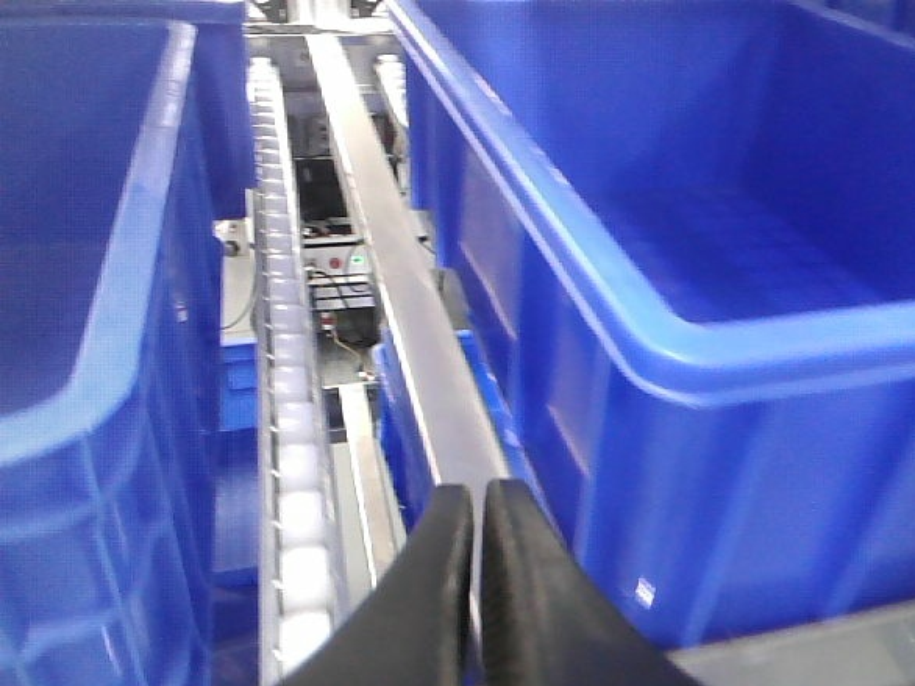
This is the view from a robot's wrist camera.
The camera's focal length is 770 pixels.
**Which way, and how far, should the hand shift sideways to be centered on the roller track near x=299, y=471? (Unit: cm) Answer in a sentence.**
The arm's lateral step to align the jaws with the roller track near x=299, y=471 is 9.5 centimetres to the left.

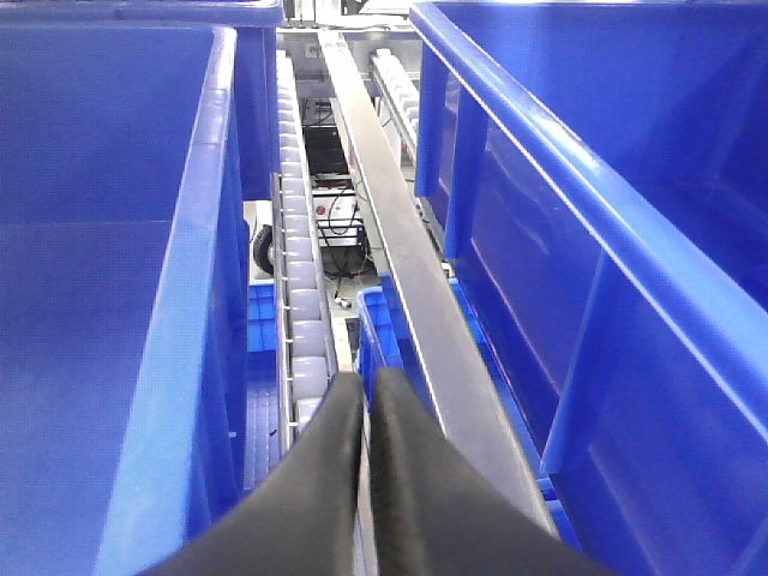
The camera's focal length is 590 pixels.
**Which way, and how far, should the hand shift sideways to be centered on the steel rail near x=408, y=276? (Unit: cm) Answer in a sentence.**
The arm's lateral step to align the jaws with the steel rail near x=408, y=276 is 2.8 centimetres to the right.

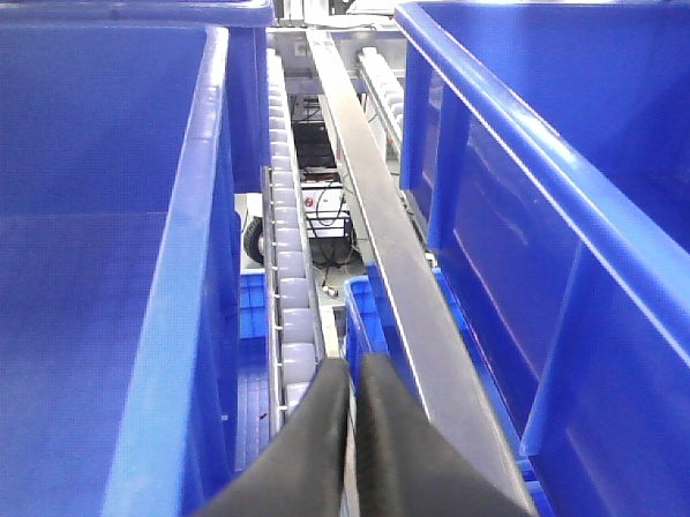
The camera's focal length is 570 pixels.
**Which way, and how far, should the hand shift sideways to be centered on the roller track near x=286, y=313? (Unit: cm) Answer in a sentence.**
The arm's lateral step to align the jaws with the roller track near x=286, y=313 is 4.7 centimetres to the left.

